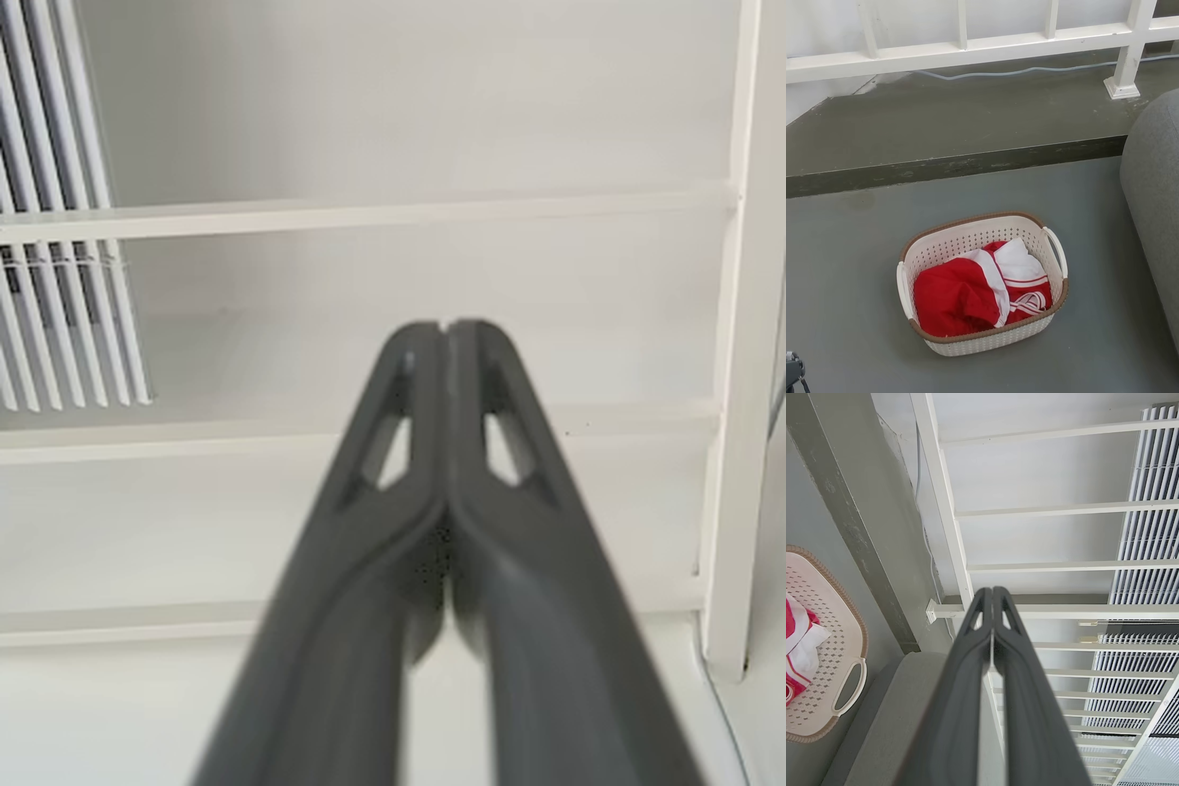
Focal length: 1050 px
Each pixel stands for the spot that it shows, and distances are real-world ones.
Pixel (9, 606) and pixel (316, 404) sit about 365 mm from each other.
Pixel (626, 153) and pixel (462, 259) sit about 194 mm from each other.
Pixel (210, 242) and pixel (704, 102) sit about 508 mm from each other.
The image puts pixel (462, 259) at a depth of 1049 mm.
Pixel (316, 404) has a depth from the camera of 1078 mm.
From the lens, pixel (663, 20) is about 937 mm away.
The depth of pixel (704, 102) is 976 mm.
